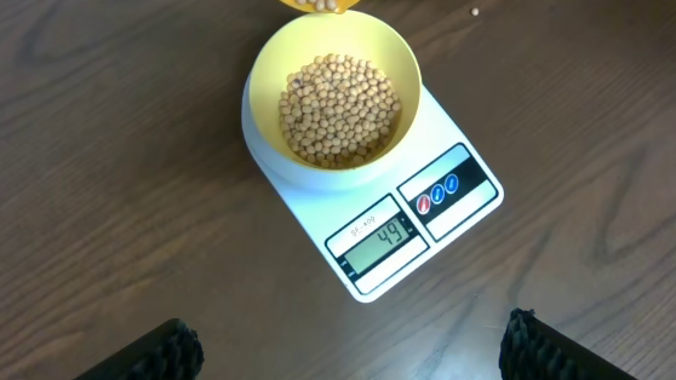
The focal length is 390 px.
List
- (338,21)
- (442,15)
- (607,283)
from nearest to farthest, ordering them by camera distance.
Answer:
(338,21) → (607,283) → (442,15)

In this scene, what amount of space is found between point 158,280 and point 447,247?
0.25 m

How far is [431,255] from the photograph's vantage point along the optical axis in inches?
12.36

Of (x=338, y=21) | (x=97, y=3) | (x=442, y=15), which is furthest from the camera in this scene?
(x=97, y=3)

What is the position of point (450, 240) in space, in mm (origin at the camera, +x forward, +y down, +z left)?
(314, 41, -91)

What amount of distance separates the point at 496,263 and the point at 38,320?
391 millimetres

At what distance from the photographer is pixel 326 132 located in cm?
30.1

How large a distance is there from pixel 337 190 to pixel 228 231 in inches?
4.05

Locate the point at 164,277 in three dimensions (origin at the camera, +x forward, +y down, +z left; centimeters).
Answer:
(33.7, 7.5, 14.8)

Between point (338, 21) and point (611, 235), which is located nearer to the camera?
point (338, 21)

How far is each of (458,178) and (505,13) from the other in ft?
0.57

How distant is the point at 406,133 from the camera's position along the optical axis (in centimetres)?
26.3

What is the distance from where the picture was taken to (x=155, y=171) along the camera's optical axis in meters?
0.36

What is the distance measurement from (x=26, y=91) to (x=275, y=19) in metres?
0.24

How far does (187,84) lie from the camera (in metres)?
0.37

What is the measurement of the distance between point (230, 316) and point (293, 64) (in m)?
0.21

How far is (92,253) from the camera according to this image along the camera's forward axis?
0.34 m

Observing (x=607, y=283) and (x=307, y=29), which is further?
(x=607, y=283)

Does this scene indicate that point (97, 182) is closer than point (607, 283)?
No

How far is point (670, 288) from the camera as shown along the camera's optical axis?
0.31 m

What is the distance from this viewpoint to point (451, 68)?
0.36 meters

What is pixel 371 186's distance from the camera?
0.32 meters

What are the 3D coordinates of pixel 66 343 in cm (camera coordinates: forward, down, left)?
(33.1, 12.9, 22.9)
